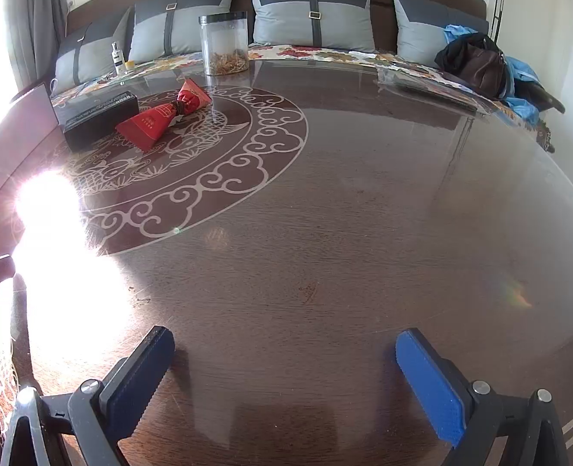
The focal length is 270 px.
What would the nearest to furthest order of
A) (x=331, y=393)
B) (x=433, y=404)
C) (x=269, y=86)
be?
(x=433, y=404) → (x=331, y=393) → (x=269, y=86)

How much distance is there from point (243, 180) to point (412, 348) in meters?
0.151

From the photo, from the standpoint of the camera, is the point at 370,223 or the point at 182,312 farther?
the point at 370,223

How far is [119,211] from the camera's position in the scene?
16.8 centimetres

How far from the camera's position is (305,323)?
0.385 ft

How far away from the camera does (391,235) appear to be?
0.154 meters

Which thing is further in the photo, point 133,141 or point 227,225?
point 133,141

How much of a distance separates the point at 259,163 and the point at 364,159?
0.087 metres

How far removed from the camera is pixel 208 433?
0.082 m

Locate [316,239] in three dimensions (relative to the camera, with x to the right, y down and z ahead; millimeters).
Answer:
(17, 4, 151)

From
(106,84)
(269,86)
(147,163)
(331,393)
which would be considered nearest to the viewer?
(331,393)

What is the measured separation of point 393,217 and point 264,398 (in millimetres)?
131

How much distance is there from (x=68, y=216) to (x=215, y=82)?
1.011ft

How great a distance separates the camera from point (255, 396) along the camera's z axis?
0.095 meters

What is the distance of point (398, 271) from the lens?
13.7 centimetres

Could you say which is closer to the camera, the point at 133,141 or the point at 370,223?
the point at 370,223

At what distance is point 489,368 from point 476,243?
8.8 centimetres

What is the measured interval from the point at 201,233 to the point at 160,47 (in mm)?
1308

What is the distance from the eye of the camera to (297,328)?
4.56 inches

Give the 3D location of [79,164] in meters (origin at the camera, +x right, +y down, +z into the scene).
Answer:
(-0.229, -0.082, 0.222)

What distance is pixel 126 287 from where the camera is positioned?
12.7 centimetres

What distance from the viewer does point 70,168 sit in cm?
22.0

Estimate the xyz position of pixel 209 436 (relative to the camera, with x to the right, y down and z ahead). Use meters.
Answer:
(-0.031, 0.082, 0.081)
